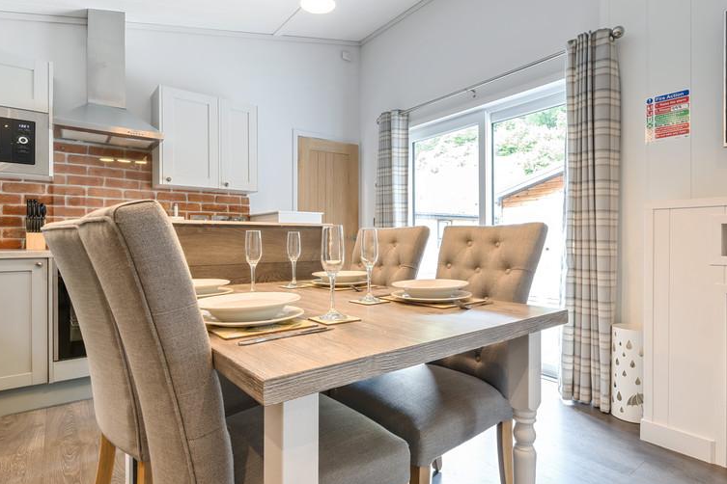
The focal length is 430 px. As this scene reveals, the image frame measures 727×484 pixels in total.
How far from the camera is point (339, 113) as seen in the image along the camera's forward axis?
4790 mm

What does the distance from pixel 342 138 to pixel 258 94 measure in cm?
99

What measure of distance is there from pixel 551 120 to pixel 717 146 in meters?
1.11

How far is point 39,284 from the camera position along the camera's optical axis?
268 centimetres

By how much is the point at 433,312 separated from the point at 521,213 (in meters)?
2.37

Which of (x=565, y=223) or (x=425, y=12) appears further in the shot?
(x=425, y=12)

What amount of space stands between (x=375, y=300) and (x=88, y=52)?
3.29 m

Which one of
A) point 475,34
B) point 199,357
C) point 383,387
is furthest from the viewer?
point 475,34

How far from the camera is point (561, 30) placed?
284 cm

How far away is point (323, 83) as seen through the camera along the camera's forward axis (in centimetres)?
471

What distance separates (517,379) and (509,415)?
0.86 feet

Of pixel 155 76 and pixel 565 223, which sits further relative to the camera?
pixel 155 76

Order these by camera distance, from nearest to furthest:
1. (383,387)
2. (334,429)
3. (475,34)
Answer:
(334,429), (383,387), (475,34)

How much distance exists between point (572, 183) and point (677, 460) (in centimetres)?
152

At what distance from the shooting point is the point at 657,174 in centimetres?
233

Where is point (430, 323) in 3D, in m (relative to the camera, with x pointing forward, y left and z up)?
(1.06, -0.17, -0.20)

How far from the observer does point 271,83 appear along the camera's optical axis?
14.5 ft

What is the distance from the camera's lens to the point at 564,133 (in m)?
2.90

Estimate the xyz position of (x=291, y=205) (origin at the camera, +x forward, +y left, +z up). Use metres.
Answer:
(4.49, 0.74, 0.37)

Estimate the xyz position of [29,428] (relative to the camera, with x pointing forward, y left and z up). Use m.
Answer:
(2.38, 1.81, -1.02)

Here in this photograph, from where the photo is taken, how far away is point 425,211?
4.24 metres

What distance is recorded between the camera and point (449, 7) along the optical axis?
12.2ft

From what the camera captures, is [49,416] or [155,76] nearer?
[49,416]
